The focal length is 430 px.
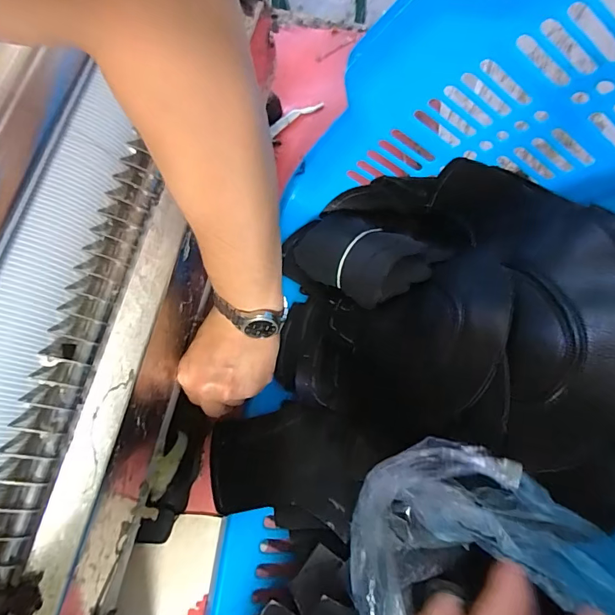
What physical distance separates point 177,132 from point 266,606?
1.134 ft

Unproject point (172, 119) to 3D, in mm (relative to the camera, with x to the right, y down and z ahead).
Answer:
(-61, -86, 194)

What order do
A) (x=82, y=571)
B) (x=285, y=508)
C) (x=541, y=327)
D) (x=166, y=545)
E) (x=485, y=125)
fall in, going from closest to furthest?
1. (x=541, y=327)
2. (x=82, y=571)
3. (x=485, y=125)
4. (x=285, y=508)
5. (x=166, y=545)

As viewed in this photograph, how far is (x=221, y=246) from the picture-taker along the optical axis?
271 millimetres

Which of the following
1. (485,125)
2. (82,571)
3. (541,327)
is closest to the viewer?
(541,327)

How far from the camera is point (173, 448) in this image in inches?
15.71

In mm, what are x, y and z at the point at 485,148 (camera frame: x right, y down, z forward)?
(144, -129, 331)

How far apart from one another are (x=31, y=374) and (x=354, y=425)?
230mm

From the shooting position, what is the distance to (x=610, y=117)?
0.872ft

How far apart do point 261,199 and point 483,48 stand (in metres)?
0.169

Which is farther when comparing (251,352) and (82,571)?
(251,352)

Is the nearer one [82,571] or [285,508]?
[82,571]

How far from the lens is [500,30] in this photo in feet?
0.778

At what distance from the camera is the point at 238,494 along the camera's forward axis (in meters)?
0.359

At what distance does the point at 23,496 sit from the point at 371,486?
192 millimetres

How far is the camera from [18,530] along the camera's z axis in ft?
0.799

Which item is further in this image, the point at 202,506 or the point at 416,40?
the point at 202,506

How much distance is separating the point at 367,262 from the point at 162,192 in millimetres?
165

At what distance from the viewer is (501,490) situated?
0.259 metres

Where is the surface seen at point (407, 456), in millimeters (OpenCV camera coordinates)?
(59, 87, 257)

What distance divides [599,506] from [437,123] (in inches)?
10.83

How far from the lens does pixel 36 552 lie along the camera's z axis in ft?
0.823

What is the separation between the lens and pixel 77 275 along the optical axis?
27.0 cm
